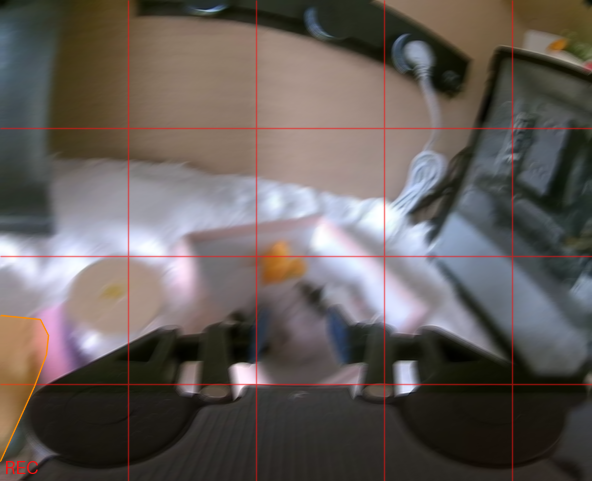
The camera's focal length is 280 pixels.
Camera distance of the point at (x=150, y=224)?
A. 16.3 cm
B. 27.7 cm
B
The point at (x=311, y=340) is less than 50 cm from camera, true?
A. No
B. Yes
B
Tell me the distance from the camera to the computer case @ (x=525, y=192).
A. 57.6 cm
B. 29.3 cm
B
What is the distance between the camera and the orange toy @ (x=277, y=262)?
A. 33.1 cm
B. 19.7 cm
A
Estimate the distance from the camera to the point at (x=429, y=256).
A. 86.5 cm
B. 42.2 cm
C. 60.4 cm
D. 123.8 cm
B
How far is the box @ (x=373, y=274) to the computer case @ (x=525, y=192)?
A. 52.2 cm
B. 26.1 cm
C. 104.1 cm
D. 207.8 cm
B
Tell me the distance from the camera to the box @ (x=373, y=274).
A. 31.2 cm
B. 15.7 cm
A
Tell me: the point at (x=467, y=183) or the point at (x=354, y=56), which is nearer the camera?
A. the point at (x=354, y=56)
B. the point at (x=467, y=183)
A
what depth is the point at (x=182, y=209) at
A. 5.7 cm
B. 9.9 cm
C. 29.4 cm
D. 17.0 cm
C
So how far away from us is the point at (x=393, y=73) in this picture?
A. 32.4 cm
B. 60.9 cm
A
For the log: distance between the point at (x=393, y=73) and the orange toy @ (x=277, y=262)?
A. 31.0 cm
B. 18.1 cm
A
